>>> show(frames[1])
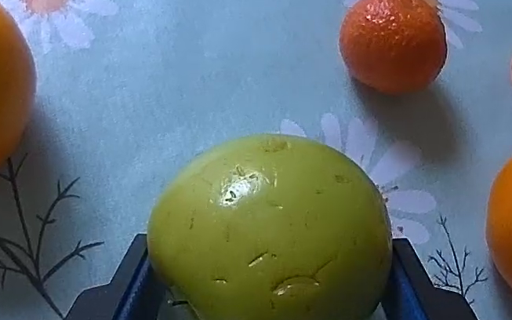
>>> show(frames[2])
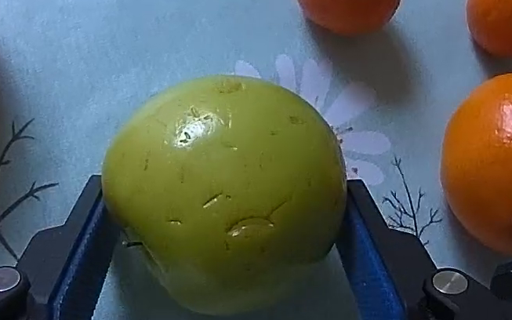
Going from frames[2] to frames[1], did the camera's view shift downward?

no

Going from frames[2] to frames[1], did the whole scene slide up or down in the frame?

down

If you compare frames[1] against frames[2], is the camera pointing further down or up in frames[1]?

up

